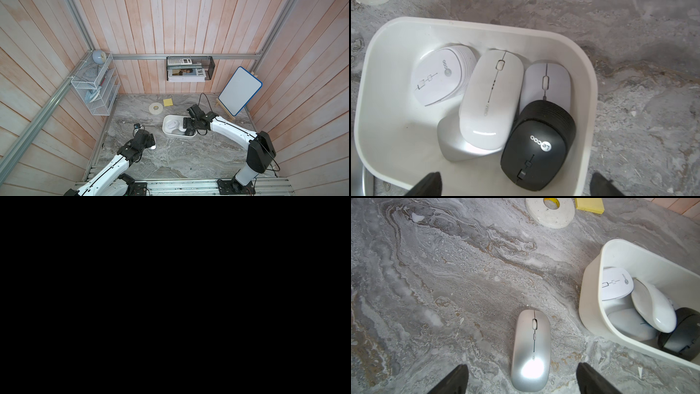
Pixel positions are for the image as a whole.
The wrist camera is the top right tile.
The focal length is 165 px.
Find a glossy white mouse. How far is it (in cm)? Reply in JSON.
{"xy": [490, 100], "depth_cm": 17.2}
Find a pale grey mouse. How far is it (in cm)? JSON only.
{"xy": [546, 80], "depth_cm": 19.3}
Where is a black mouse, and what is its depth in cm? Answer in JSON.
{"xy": [537, 146], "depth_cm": 15.5}
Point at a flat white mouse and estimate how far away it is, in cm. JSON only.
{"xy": [440, 75], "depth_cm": 20.9}
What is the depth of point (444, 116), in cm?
23.8
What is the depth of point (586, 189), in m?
0.200
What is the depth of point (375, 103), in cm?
19.5
